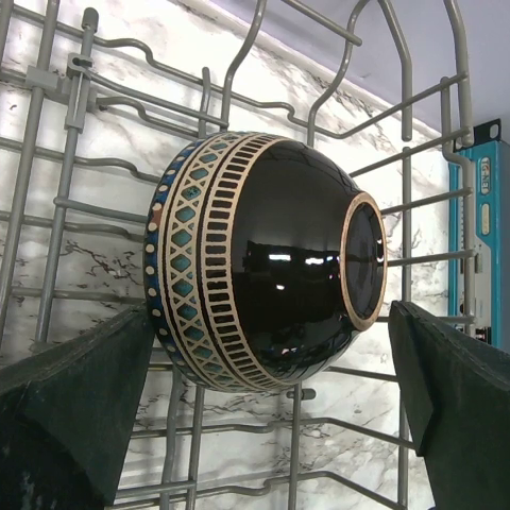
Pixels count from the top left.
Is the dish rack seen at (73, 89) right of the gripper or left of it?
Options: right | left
left
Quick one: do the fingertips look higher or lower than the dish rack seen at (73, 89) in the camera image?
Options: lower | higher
lower
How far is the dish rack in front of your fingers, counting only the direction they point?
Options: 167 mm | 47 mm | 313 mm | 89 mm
89 mm
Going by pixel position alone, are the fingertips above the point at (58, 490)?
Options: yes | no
yes
